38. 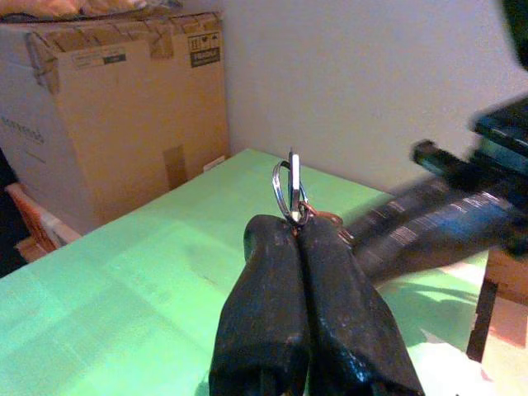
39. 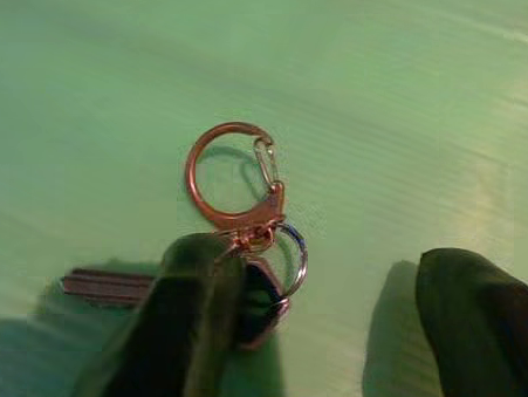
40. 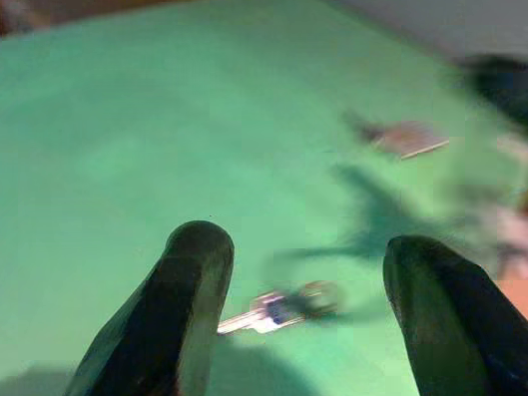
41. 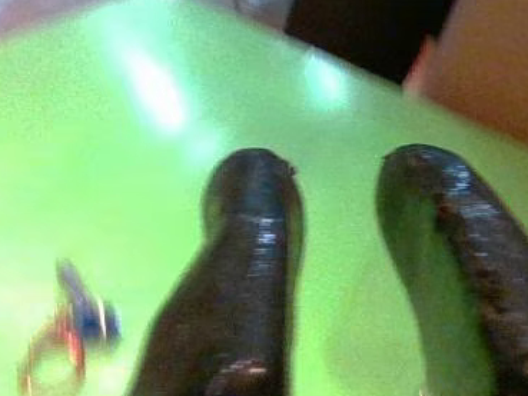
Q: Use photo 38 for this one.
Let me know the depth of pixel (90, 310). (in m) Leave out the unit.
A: 0.348
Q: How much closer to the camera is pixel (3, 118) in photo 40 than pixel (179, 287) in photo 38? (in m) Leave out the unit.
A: 0.072
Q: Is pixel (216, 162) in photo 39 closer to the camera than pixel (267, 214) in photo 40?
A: Yep.
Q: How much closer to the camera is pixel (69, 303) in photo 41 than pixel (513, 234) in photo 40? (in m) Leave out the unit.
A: 0.088
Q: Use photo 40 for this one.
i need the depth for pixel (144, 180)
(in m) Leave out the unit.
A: 0.293
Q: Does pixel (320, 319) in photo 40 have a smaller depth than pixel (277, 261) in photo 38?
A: Nope.
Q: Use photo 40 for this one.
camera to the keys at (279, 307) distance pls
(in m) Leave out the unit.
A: 0.244
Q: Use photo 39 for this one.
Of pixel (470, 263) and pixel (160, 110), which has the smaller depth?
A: pixel (470, 263)
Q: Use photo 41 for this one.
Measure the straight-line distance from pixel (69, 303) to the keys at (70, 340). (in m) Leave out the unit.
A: 0.019
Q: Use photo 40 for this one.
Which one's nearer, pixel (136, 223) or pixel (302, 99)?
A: pixel (136, 223)
